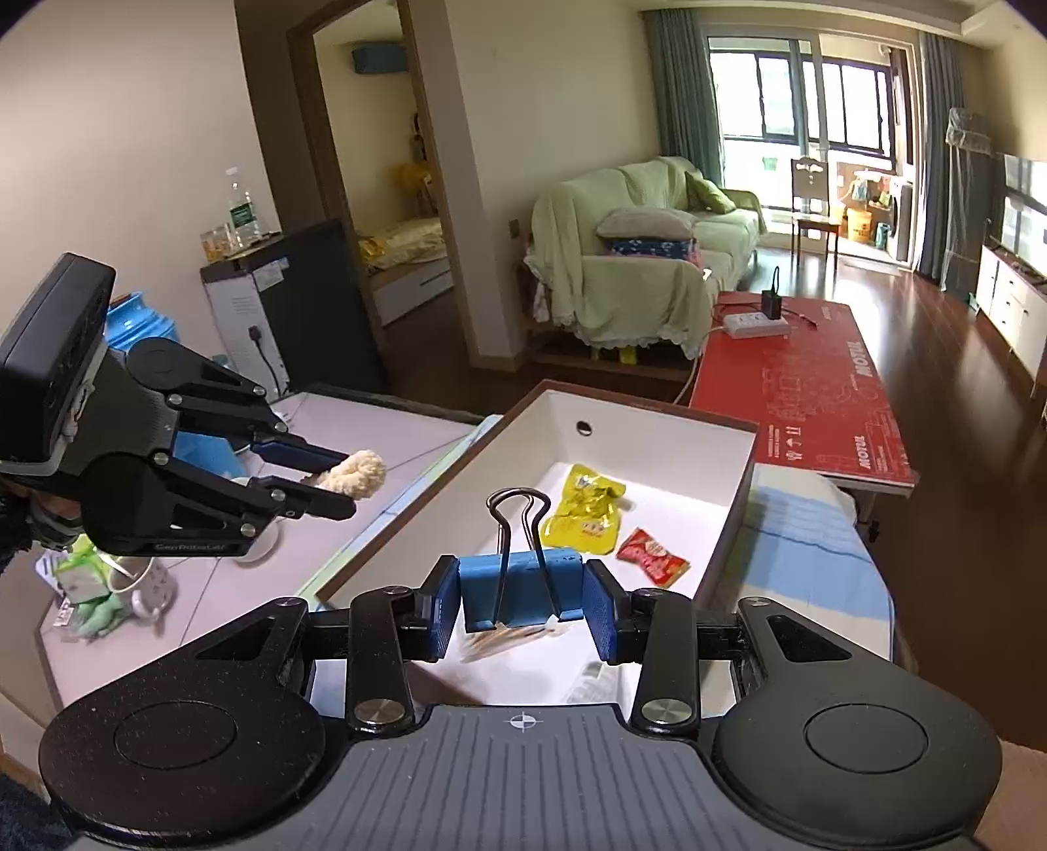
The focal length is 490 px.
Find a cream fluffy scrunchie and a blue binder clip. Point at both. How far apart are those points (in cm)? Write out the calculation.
Cream fluffy scrunchie: pixel (353, 472), depth ≈ 23.5 cm
Blue binder clip: pixel (519, 589), depth ≈ 12.3 cm
Offset across the image ≈ 8.7 cm
Depth offset = 23.5 - 12.3 = 11.2 cm
Distance = √(offset across the image² + depth offset²) = √(8.7² + 11.2²) = 14.2 cm
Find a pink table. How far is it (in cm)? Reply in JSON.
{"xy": [229, 589], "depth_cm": 51.6}
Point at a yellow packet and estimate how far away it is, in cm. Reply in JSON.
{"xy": [585, 507], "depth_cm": 52.0}
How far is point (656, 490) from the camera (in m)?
0.54
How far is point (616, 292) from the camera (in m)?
2.04
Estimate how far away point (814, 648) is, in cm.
7.0
